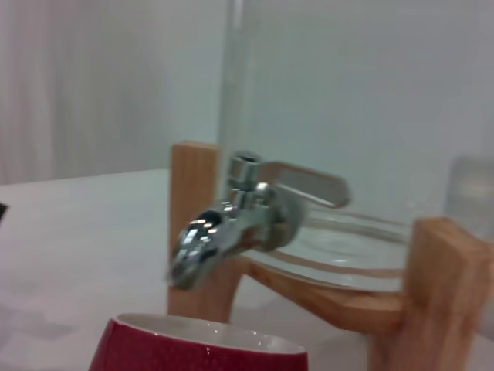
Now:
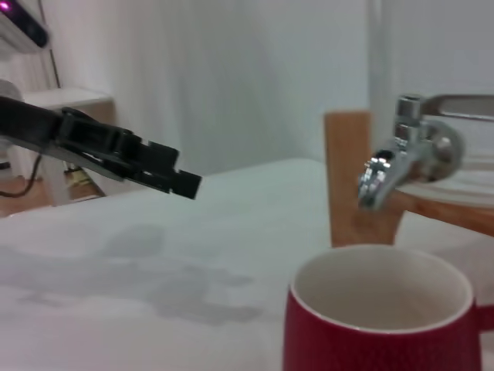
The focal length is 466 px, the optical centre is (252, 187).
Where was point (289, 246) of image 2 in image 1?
[131, 277]
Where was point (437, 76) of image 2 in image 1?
[281, 134]
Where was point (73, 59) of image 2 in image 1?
out of view
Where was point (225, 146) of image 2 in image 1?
[95, 141]
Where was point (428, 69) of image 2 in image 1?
[272, 123]
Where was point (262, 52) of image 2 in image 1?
[143, 48]
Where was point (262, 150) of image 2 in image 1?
[135, 152]
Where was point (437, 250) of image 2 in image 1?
hidden
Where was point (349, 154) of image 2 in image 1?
[194, 194]
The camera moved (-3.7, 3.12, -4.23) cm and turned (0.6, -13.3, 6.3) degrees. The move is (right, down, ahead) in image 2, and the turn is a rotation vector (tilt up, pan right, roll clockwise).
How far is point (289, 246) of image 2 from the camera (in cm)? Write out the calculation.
Same point in image 1: (131, 277)
Lens distortion: small
With the camera's turn undone = (131, 277) rotated by (-0.6, 13.3, -6.3) degrees = (252, 286)
Shift in y = 286 − 246 = 40 px
Pixels from centre = 286 − 187 = 99 px
Depth = (focal length × move down − pixels from centre × move ahead) / shift = (466 × 3.12 − 99 × (-4.23)) / 40 = (1453.92 − (-418.77)) / 40 = 1872.69 / 40 = 46.8 cm
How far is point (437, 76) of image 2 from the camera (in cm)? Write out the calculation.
Same point in image 1: (281, 134)
Lens distortion: small
With the camera's turn undone = (281, 134) rotated by (-0.6, 13.3, -6.3) degrees = (387, 128)
Shift in y = 128 − 76 = 52 px
Pixels from centre = 128 − 187 = -59 px
Depth = (focal length × move down − pixels from centre × move ahead) / shift = (466 × 3.12 − (-59) × (-4.23)) / 52 = (1453.92 − 249.57) / 52 = 1204.35 / 52 = 23.2 cm
